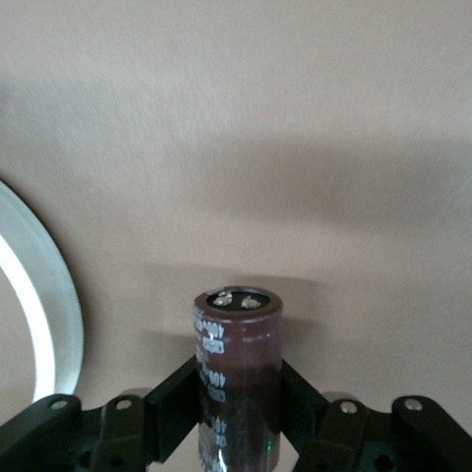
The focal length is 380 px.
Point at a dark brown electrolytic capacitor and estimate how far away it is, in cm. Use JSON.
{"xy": [236, 319], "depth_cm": 11.6}
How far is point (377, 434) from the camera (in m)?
0.102
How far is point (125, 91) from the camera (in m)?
0.146
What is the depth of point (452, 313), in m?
0.157
